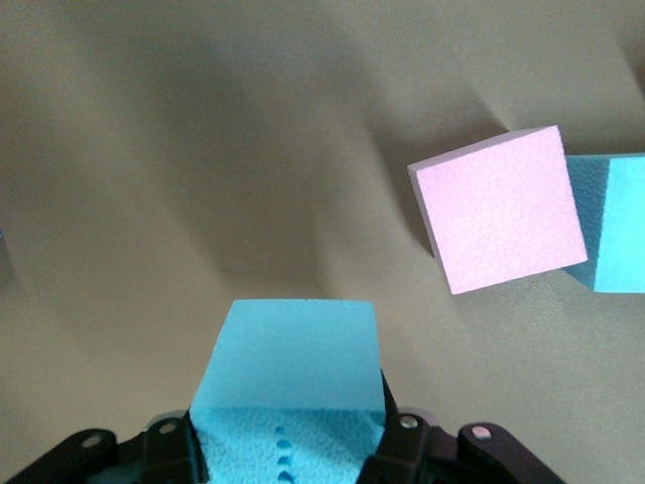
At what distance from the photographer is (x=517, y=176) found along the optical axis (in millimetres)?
163

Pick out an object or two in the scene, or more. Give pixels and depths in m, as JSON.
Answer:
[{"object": "pink block", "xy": [499, 210], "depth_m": 0.167}, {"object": "light blue block", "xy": [292, 377], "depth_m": 0.121}]

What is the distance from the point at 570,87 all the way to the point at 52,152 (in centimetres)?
32.1

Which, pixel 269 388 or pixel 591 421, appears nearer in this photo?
pixel 269 388

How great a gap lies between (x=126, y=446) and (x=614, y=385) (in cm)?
27.1

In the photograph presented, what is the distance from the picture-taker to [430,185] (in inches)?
6.68

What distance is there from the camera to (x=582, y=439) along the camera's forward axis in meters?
0.252

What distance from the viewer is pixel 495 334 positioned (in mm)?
244

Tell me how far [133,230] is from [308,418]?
0.687ft

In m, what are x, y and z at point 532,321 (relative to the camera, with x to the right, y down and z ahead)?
(0.128, 0.048, 0.239)

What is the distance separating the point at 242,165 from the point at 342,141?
0.064 meters

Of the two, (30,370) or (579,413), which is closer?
(579,413)

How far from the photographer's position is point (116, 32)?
23.6cm

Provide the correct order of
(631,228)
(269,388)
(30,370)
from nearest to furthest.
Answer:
(269,388)
(631,228)
(30,370)

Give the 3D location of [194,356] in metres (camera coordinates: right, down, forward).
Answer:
(-0.095, 0.082, 0.283)

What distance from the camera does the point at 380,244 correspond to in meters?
0.242

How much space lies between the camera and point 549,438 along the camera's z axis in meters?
0.255

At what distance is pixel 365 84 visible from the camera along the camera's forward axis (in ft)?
0.724
